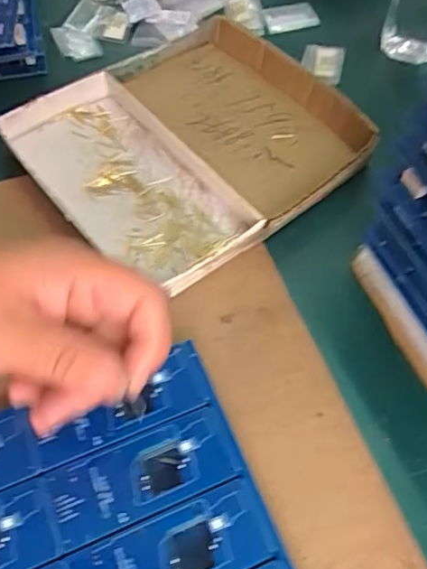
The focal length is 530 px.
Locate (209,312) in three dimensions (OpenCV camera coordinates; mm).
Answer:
(-1, 20, 333)

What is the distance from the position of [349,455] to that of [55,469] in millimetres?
155

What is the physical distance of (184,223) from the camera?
1.213 feet

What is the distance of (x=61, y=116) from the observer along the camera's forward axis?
0.424 m

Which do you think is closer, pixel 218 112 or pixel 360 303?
pixel 360 303

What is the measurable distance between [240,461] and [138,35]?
1.294 feet

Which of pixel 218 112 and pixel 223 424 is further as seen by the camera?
pixel 218 112

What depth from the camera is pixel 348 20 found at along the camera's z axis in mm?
524

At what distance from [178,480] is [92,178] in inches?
9.00

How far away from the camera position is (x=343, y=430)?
0.287 m

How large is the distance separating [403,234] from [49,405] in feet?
0.695

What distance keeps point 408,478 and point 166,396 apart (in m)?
0.140

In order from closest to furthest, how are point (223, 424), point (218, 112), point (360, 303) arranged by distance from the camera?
point (223, 424) → point (360, 303) → point (218, 112)

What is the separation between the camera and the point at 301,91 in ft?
1.387

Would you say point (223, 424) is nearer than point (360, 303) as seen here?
Yes

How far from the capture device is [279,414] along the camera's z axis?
29.3 centimetres

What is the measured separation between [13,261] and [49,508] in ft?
0.411

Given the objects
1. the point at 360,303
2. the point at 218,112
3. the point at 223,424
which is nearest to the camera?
the point at 223,424

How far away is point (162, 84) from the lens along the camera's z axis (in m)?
0.452

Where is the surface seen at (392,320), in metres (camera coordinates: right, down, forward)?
(0.114, 0.024, 0.325)

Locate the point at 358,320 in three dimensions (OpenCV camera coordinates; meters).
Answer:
(0.096, 0.025, 0.336)

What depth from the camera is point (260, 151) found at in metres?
0.400

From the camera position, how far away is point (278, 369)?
1.011 feet
